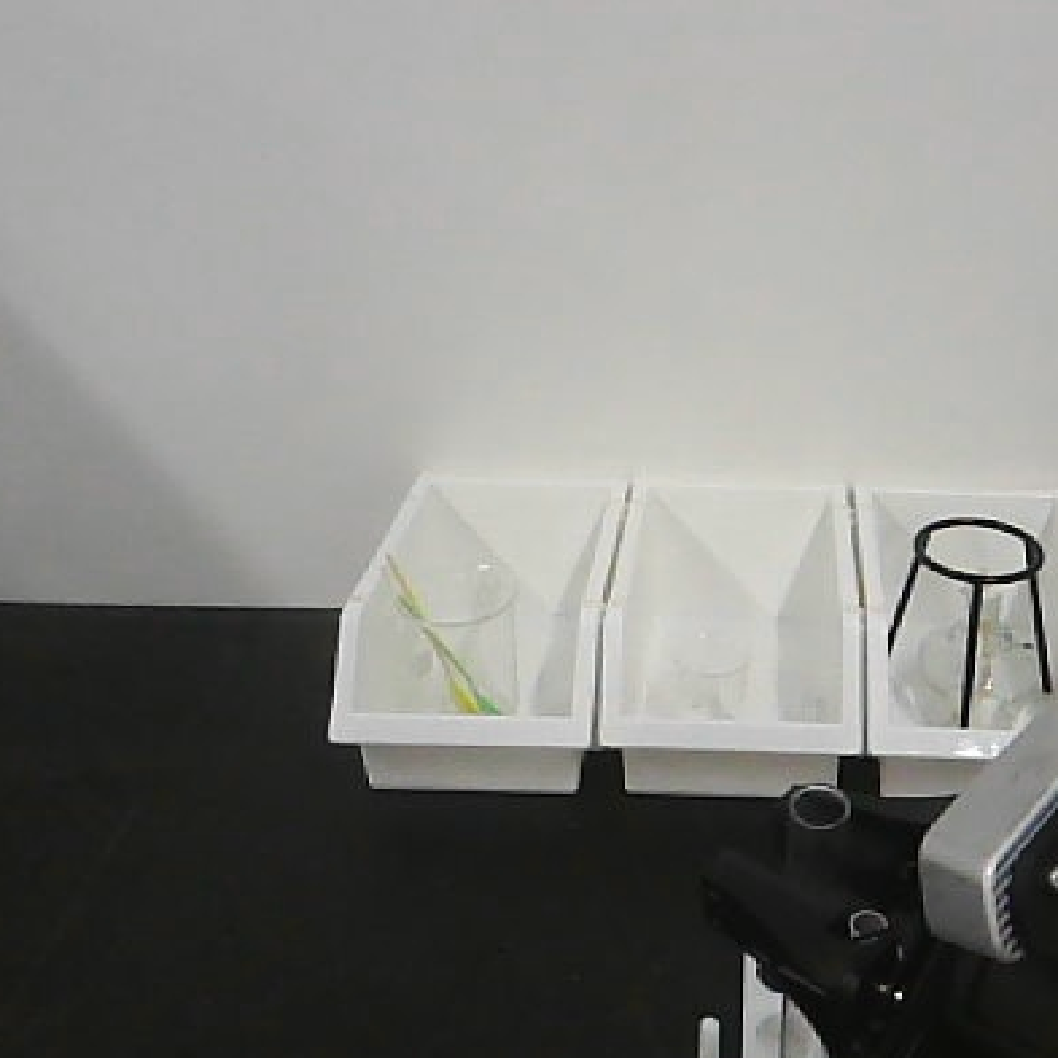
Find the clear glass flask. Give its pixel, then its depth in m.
(1005, 658), 0.861 m
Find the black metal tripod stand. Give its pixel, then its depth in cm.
(1010, 572), 94.7 cm
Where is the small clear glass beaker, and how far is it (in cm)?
(712, 666), 92.7 cm
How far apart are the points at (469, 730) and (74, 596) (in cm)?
43.0
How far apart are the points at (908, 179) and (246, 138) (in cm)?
43.7
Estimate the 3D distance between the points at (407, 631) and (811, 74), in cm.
43.8
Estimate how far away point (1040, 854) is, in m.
0.279
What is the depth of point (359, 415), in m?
0.944
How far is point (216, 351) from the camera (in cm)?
94.0
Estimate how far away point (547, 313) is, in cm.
91.3
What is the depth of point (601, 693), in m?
0.783
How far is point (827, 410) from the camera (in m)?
0.932
